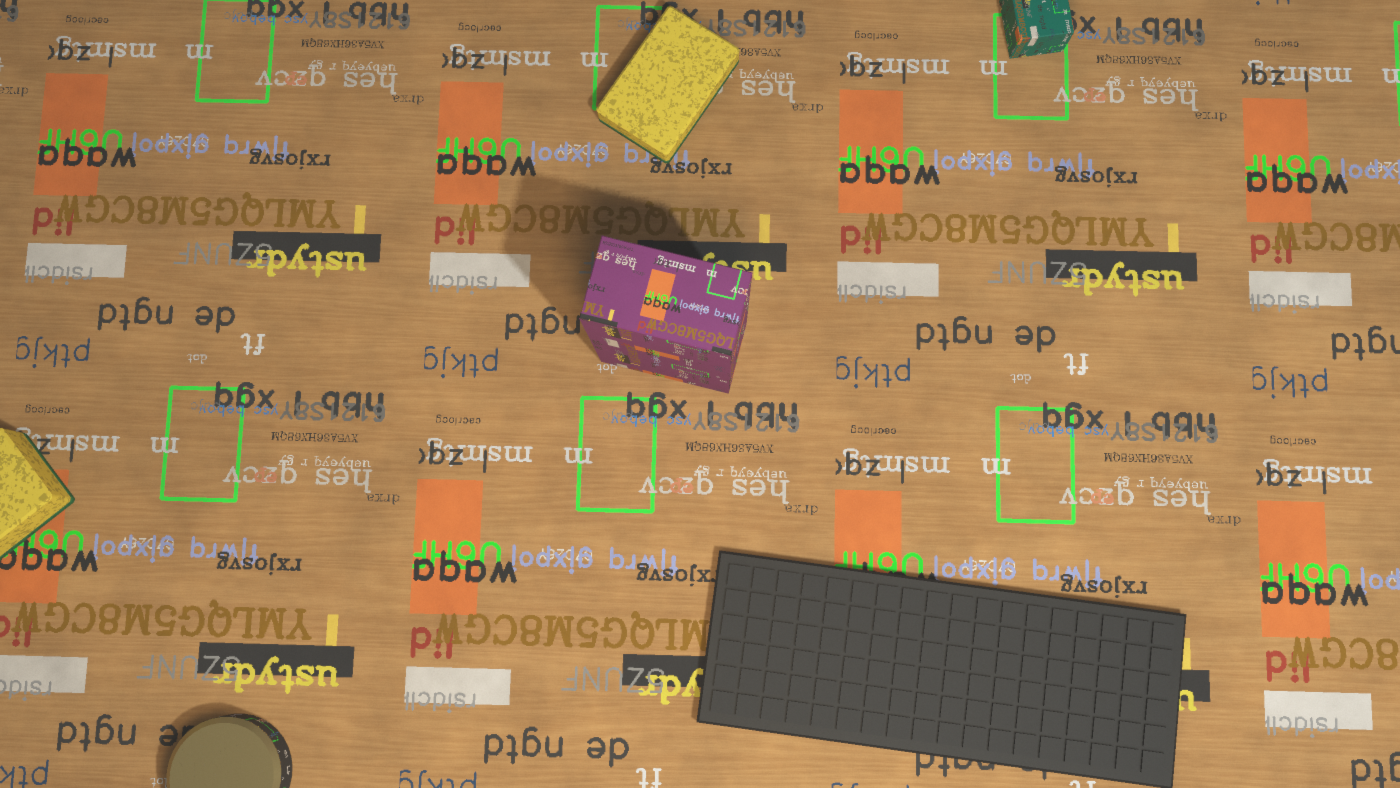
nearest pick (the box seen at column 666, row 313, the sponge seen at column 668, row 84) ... box
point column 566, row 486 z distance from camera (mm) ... 1021
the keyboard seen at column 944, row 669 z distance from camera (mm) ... 983
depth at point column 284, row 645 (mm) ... 1006
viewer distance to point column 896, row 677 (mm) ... 980
